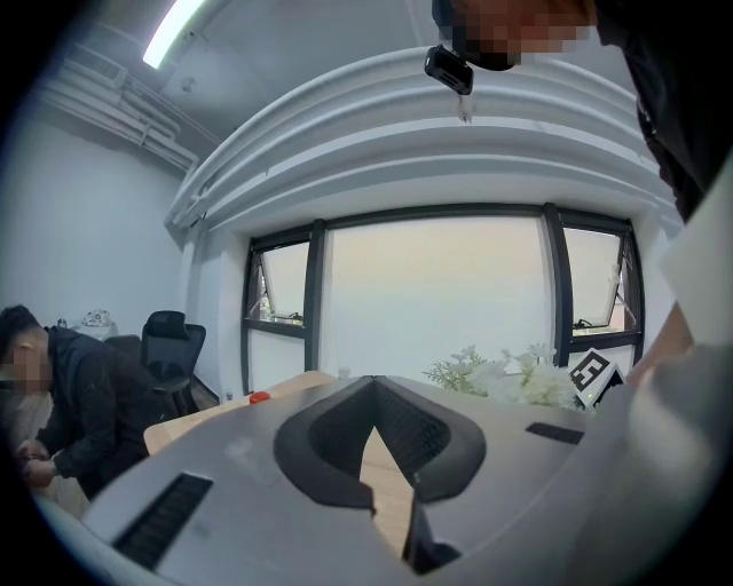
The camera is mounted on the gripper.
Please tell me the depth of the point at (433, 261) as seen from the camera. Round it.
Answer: 105cm
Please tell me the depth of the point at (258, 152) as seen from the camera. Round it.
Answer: 79cm
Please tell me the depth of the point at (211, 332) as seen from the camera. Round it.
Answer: 130cm
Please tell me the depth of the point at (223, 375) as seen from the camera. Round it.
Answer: 125cm
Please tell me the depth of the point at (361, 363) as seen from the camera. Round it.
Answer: 115cm
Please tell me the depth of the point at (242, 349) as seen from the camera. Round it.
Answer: 146cm
